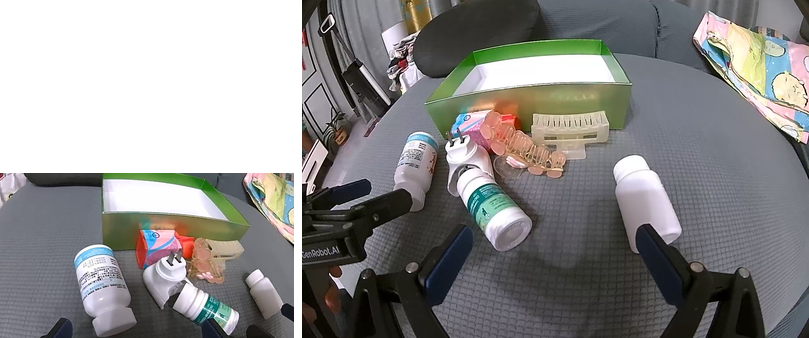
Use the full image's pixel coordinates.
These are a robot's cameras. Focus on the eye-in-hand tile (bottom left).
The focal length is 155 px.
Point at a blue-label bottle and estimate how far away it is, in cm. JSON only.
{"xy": [102, 287], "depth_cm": 14.4}
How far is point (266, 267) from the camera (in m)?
0.279
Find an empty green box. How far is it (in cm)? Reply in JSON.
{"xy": [171, 225], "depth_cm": 20.8}
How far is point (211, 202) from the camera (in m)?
0.326
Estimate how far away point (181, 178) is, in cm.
32.6
